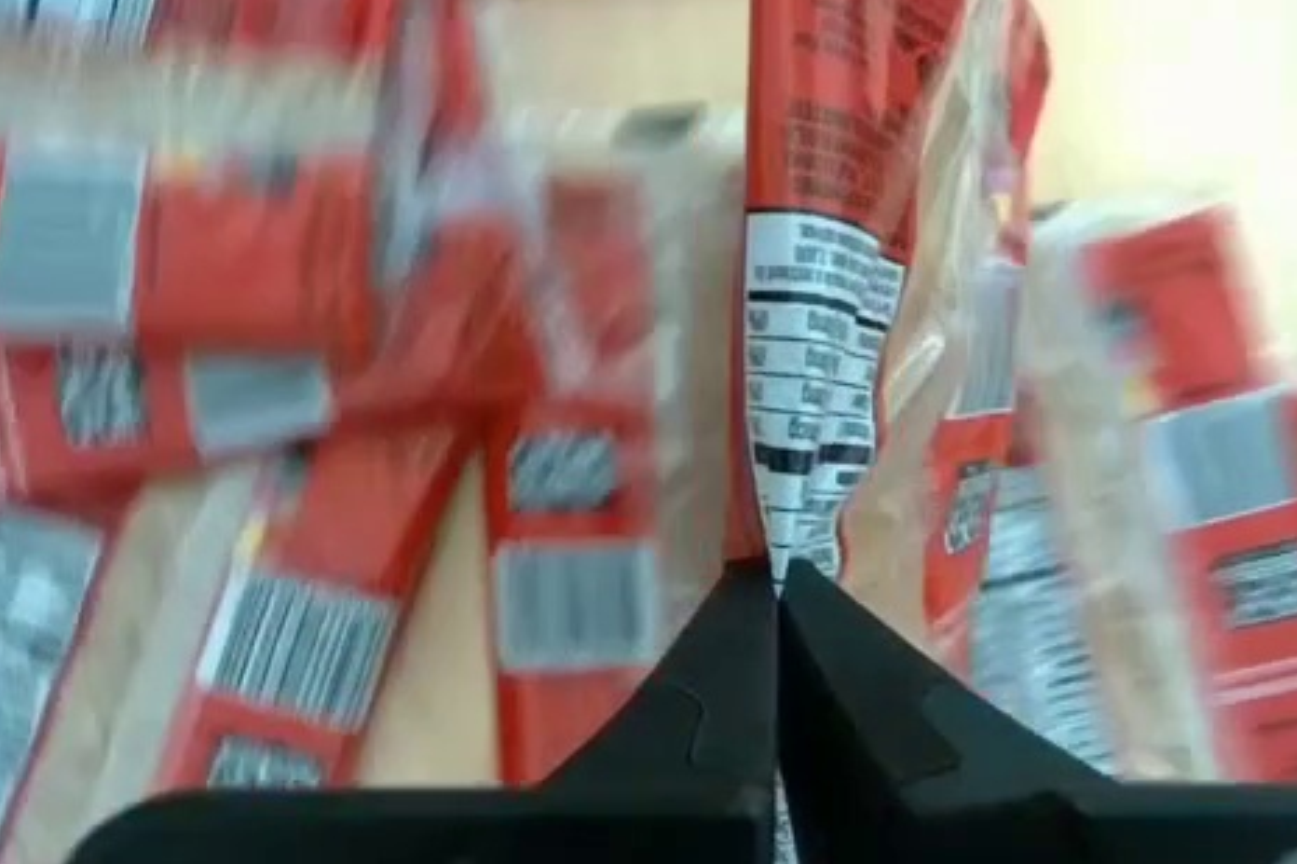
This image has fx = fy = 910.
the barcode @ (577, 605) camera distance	8.1 inches.
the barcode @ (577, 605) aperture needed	1.4 inches.
